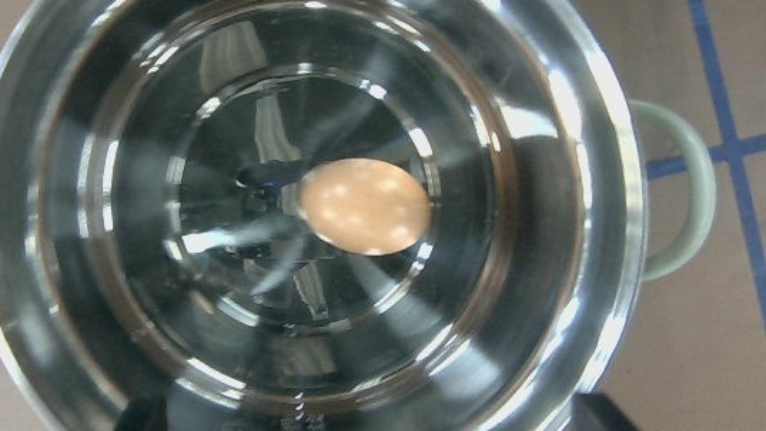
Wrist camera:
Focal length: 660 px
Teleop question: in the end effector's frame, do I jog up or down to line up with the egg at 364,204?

Up.

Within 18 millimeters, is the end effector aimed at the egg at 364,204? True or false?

False.

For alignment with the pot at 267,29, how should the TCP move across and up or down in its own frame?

Left 3.3 centimeters, up 10.6 centimeters.

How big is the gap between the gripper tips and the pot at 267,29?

18.7 centimeters.

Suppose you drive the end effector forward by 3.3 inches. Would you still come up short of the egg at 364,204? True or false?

True.

